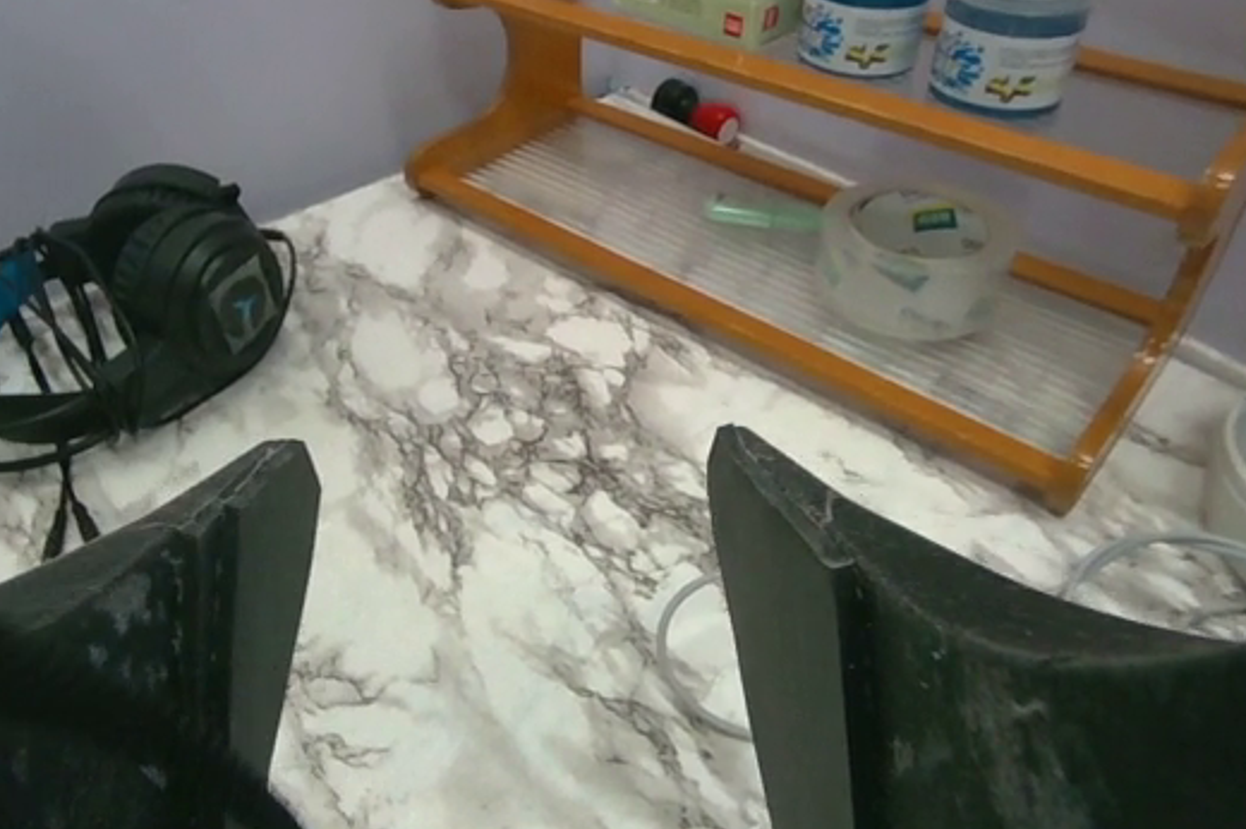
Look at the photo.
Which direction would be a mistaken instruction for sliding from the tape roll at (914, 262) over to the black headphones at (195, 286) in this image, right or left? Answer: right
If the tape roll were pushed directly toward the centre of the photo, which way would it move in the image, right or left? Answer: left
